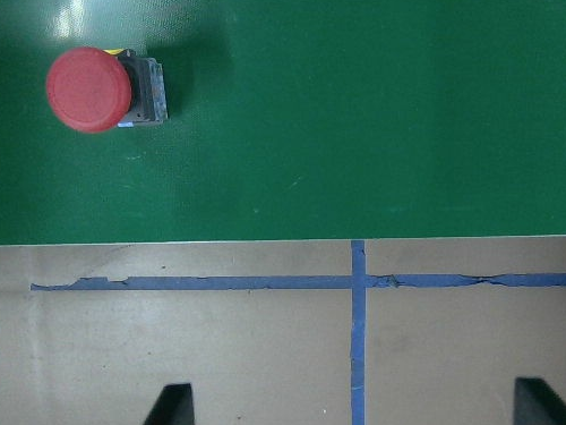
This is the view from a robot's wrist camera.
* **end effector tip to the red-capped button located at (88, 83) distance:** 18.4 cm
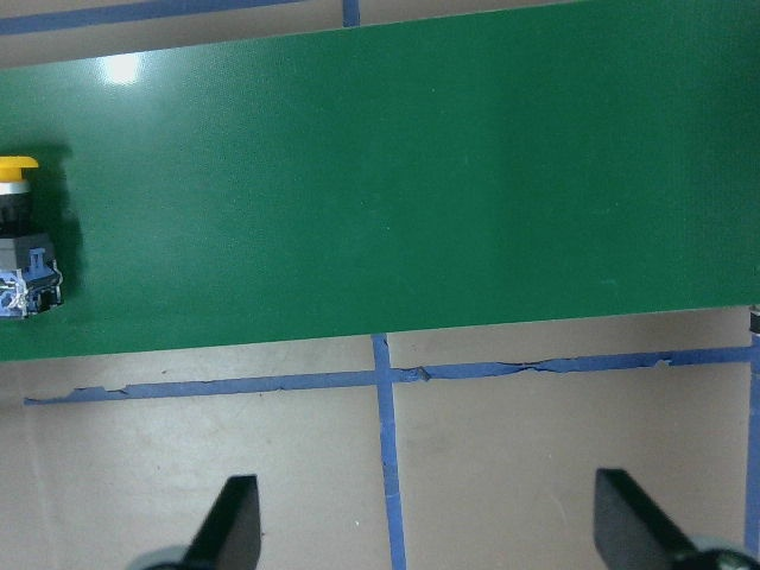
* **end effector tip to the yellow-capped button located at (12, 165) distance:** 25.0 cm
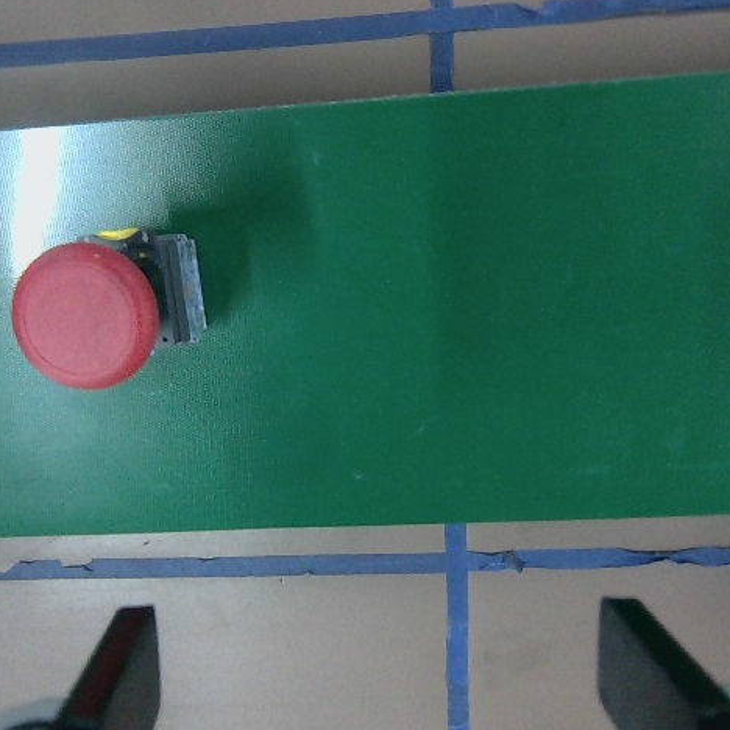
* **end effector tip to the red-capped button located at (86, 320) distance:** 10.7 cm
